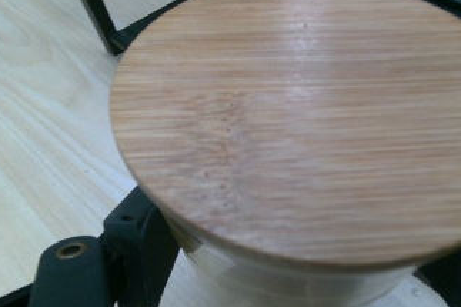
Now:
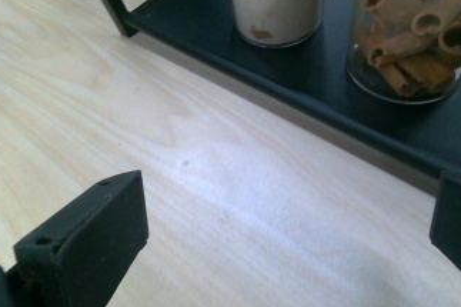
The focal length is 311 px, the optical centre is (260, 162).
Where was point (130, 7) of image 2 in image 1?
[119, 26]
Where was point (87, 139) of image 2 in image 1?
[53, 161]
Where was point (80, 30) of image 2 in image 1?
[65, 41]
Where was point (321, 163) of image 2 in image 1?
hidden
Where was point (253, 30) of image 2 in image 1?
hidden
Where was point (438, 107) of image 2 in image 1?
hidden
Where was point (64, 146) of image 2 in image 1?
[27, 166]
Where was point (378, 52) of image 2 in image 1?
hidden
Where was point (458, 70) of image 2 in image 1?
hidden
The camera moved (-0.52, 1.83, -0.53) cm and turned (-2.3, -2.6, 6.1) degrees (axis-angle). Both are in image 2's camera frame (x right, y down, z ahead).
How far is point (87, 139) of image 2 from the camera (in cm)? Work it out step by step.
Match in image 1: (53, 161)
Lens distortion: small
With the camera's turn undone = (53, 161) rotated by (2.3, 2.6, -6.1) degrees = (73, 169)
Shift in y = 169 - 139 = 30 px
Pixels from centre = 169 - 162 = 7 px
Depth = (focal length * move down - pixels from centre * move ahead) / shift = (311 * 1.83 - 7 * (-0.53)) / 30 = (569.13 - (-3.71)) / 30 = 572.84 / 30 = 19.1 cm
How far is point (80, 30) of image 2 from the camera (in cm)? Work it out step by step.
Match in image 1: (65, 41)
Lens distortion: small
With the camera's turn undone = (65, 41) rotated by (2.3, 2.6, -6.1) degrees = (69, 51)
Shift in y = 51 - 30 = 21 px
Pixels from centre = 51 - 162 = -111 px
Depth = (focal length * move down - pixels from centre * move ahead) / shift = (311 * 1.83 - (-111) * (-0.53)) / 21 = (569.13 - 58.83) / 21 = 510.3 / 21 = 24.3 cm
